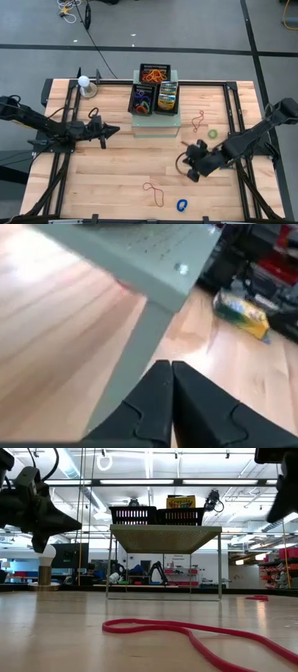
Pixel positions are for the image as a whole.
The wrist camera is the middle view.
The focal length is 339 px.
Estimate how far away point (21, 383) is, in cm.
27.0
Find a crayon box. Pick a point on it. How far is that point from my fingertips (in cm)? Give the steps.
Where the fingertips would meet: at (172, 379), depth ≈ 11.0 cm
Crayon box: at (243, 315), depth ≈ 58.8 cm
Ahead = object depth − fingertip depth = 58.8 − 11.0 = 47.8 cm
Right of the fingertips ≈ 16.7 cm
Down from the fingertips ≈ -2.7 cm
Distance = √(ahead² + right² + down²) = √(47.8² + 16.7² + (-2.7)²) = 50.7 cm
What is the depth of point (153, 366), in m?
0.100
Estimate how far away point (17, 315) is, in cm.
33.9
